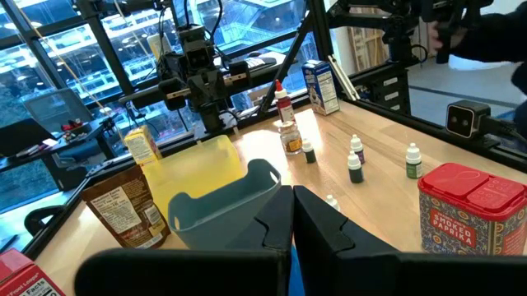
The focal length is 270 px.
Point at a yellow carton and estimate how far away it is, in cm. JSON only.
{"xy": [140, 143], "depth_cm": 55.2}
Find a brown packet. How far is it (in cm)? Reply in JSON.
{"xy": [118, 198], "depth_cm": 36.1}
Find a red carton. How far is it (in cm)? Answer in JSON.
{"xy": [473, 201], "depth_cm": 19.6}
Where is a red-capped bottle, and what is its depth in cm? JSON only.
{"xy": [284, 106], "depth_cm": 62.3}
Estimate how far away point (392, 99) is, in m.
0.825
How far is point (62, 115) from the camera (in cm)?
265.4
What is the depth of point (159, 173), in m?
0.535
